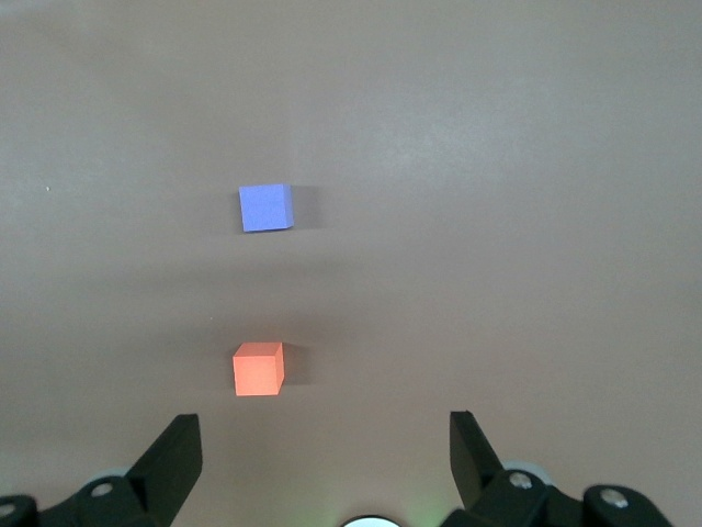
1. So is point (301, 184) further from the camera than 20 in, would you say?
Yep
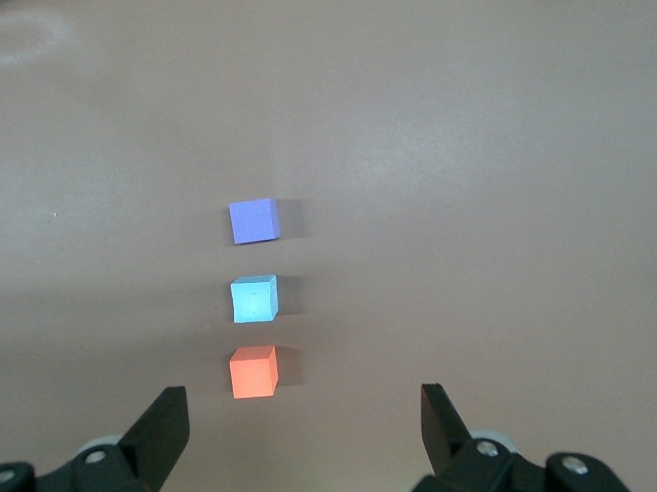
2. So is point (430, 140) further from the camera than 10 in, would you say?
Yep
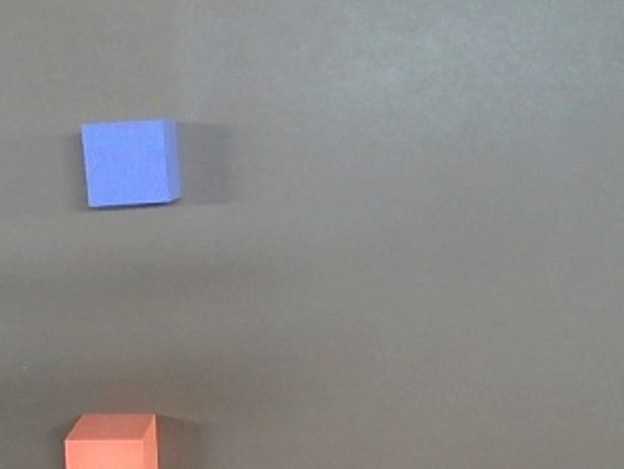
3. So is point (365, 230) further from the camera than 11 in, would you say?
Yep
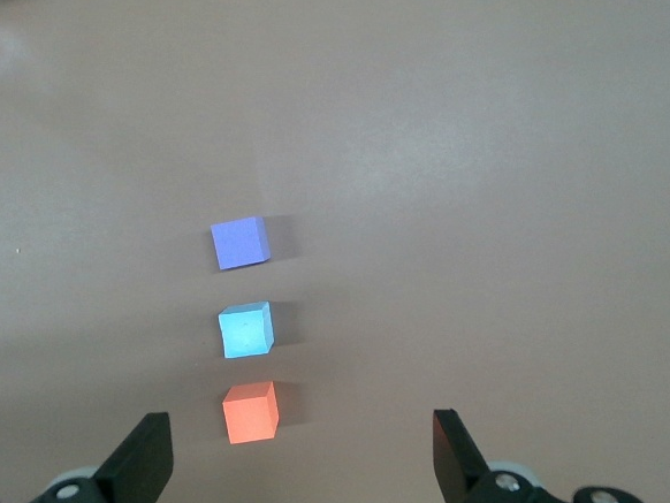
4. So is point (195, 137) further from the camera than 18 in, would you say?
Yep
